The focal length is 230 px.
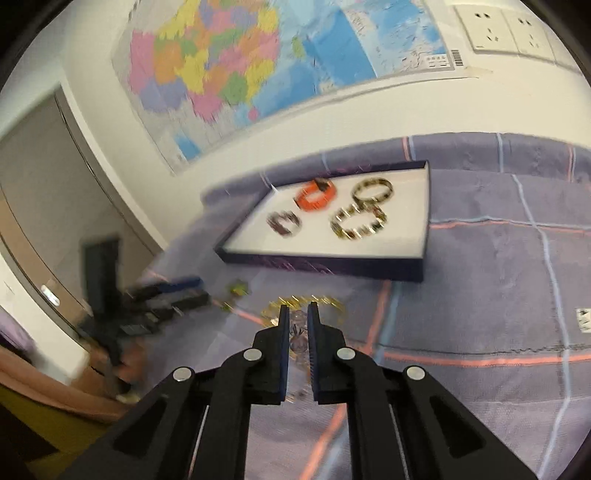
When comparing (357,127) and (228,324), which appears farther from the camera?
(357,127)

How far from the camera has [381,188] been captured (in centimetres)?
30.7

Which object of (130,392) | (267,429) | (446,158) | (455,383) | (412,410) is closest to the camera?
(412,410)

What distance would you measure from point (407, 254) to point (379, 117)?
26.7 centimetres

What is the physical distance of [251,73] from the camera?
34.5cm

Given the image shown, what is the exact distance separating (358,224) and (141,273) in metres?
1.527

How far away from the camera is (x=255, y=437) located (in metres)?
0.138

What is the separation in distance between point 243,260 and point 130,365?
21.8 centimetres

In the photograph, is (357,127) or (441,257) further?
(357,127)

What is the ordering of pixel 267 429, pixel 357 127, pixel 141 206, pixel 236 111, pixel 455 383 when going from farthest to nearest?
pixel 141 206 > pixel 236 111 > pixel 357 127 > pixel 267 429 > pixel 455 383

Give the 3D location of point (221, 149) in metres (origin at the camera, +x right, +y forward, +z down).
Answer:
(-0.206, 0.553, -0.292)

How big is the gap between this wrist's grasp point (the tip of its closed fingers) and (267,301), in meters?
0.129

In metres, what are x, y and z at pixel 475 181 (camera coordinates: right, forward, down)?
(0.238, 0.221, -0.098)

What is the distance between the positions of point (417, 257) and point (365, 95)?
1.012ft

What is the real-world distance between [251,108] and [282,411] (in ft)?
1.733

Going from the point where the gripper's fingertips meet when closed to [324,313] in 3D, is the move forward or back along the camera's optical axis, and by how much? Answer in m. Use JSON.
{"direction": "forward", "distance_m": 0.078}

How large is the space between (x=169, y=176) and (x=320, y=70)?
0.736m

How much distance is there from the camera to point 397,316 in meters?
0.169

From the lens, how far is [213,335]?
24.9 centimetres

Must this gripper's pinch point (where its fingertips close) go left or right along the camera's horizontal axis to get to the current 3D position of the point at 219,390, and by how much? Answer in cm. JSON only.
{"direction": "left", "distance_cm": 2.5}

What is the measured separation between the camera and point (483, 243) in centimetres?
16.7

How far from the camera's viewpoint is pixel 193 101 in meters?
0.452

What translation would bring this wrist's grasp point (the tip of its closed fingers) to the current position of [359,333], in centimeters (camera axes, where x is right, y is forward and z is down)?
(5.1, 4.6, 2.8)

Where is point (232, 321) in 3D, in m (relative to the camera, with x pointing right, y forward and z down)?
(-0.075, 0.253, 0.078)

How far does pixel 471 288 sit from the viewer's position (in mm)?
148

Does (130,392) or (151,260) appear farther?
(151,260)

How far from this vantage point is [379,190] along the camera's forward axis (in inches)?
12.03
